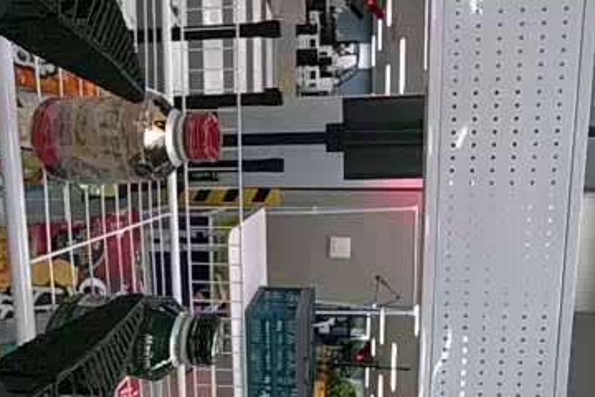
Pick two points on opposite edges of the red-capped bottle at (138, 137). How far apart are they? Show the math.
True size ≈ 13.2 cm
Opposite edges: (32, 144), (218, 132)
Size in the image = √((218 - 32)² + (144 - 132)²) = 186 px
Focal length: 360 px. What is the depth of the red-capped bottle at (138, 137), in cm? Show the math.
Distance = focal length · true size / size in the image = 360 · 13.2 / 186 = 25.5 cm
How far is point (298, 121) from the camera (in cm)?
221.3
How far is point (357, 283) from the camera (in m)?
2.163
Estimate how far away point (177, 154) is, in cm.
26.1
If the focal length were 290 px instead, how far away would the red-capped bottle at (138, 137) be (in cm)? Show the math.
Distance = focal length · true size / size in the image = 290 · 13.2 / 186 = 20.6 cm
